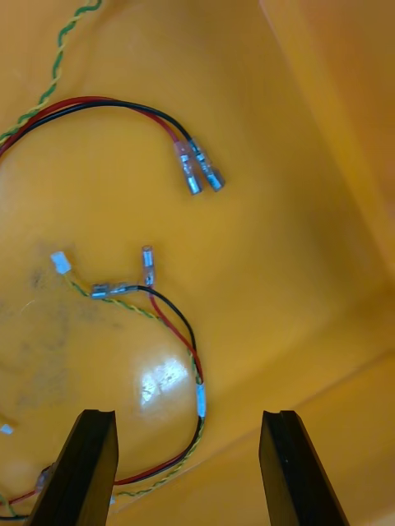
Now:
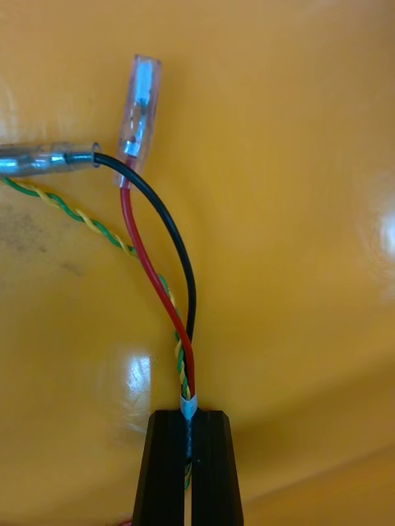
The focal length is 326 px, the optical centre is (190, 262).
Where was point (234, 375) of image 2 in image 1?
[206, 368]
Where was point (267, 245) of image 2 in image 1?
[209, 303]
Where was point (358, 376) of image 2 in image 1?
[274, 360]
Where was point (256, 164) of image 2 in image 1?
[196, 270]
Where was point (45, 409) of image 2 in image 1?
[107, 400]
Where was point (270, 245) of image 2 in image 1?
[210, 303]
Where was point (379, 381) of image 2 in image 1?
[287, 362]
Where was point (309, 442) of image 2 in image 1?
[257, 402]
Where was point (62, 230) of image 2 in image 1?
[112, 309]
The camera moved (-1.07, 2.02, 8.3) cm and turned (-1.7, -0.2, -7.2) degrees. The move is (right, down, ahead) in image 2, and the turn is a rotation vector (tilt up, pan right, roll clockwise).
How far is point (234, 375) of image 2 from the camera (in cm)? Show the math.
In image 1: (206, 368)
Lens distortion: small
Corrected for the turn = (206, 368) rotated by (1.7, 0.2, 7.2) degrees = (194, 359)
Shift in x = 194 − 234 = -40 px
Pixels from centre = 194 − 190 = 4 px
Depth = (focal length × move right − pixels from centre × move ahead) ÷ shift = (326 × (-1.07) − 4 × 8.3) ÷ (-40) = (-348.82 − 33.2) ÷ (-40) = -382.02 ÷ (-40) = 9.6 cm
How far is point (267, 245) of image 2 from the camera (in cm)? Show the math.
In image 1: (209, 303)
Lens distortion: small
Corrected for the turn = (209, 303) rotated by (1.7, 0.2, 7.2) degrees = (205, 295)
Shift in x = 205 − 267 = -62 px
Pixels from centre = 205 − 190 = 15 px
Depth = (focal length × move right − pixels from centre × move ahead) ÷ shift = (326 × (-1.07) − 15 × 8.3) ÷ (-62) = (-348.82 − 124.5) ÷ (-62) = -473.32 ÷ (-62) = 7.6 cm
